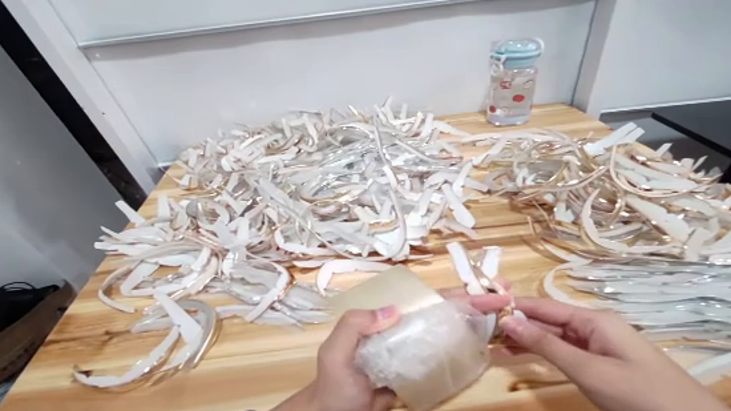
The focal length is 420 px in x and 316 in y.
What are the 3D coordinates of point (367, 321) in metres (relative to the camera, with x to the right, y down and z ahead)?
(0.002, 0.084, 0.224)

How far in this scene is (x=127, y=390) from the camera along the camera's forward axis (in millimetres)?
350

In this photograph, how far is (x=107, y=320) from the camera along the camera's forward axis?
42.5 centimetres

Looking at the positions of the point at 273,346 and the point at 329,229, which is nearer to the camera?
the point at 273,346

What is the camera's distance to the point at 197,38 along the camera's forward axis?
2.387ft

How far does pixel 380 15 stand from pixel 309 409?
0.784 m

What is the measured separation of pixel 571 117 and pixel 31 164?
1.367 metres

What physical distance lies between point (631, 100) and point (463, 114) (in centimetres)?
32.9

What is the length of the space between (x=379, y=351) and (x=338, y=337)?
0.024 metres

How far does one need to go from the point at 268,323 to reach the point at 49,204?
1.150 metres

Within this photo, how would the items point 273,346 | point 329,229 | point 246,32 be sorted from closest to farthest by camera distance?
point 273,346, point 329,229, point 246,32

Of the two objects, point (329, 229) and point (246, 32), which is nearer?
point (329, 229)

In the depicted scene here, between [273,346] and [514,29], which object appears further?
[514,29]

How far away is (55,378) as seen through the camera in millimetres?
370

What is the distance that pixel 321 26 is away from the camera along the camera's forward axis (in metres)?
0.744

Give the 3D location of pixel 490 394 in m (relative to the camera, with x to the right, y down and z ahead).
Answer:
(0.092, 0.187, 0.307)

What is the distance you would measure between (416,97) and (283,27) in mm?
289

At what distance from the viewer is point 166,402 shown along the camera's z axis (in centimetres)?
33.5

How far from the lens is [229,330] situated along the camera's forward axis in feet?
1.298

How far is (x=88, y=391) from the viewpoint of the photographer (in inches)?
13.94

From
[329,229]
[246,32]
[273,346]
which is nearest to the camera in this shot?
[273,346]

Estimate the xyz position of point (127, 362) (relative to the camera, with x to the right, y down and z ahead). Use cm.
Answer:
(-21.4, 19.0, 38.0)

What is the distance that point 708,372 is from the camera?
30.7 cm
